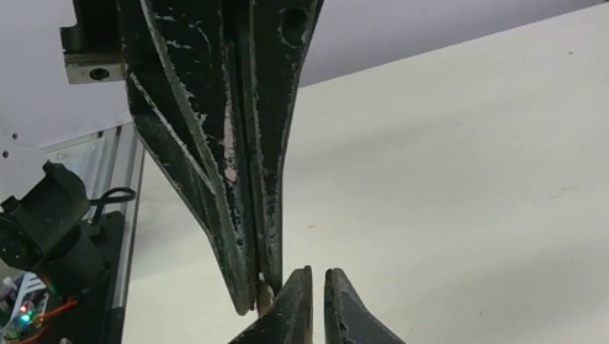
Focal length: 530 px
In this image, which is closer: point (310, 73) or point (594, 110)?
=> Point (594, 110).
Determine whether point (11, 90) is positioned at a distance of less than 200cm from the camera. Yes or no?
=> Yes.
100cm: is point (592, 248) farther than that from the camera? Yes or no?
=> No.
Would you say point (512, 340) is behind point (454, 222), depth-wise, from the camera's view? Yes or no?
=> No.
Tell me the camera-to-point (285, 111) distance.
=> About 14.5cm.
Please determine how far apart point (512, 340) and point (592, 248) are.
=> About 12.2cm.
